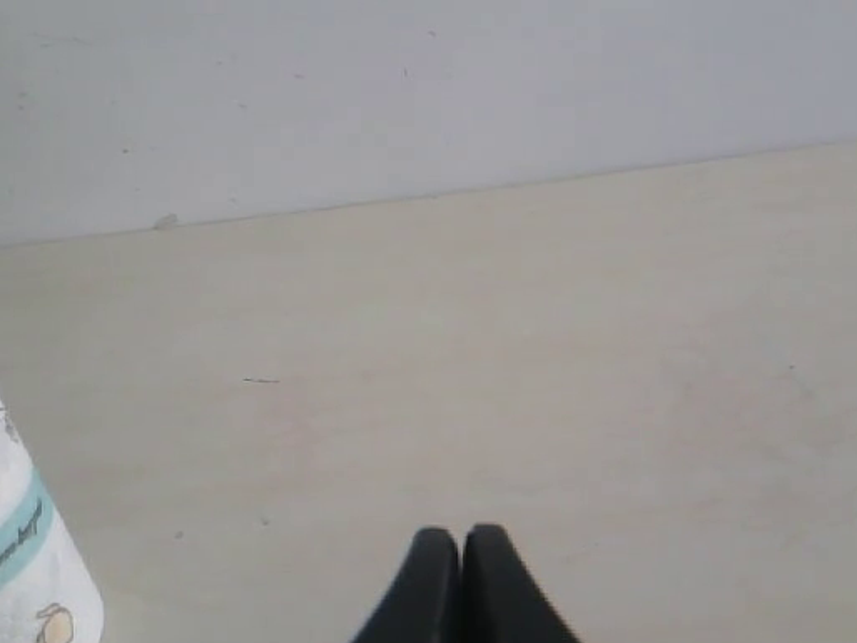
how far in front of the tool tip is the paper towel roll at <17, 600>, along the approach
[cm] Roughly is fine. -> Along where the gripper points, the separation between its tips and the paper towel roll at <17, 600> is 15 cm.
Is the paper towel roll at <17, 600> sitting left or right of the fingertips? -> To line up with the paper towel roll at <17, 600>, the gripper must shift left.
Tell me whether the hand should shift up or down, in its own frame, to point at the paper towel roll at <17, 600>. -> In the tool frame, the vertical direction toward the paper towel roll at <17, 600> is down.
